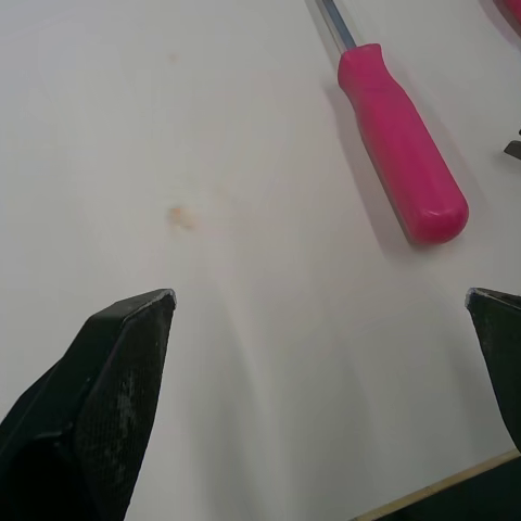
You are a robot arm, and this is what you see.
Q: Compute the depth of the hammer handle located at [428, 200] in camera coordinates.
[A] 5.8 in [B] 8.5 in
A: [A]
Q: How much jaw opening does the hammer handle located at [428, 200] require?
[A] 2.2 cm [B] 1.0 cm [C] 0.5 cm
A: [A]
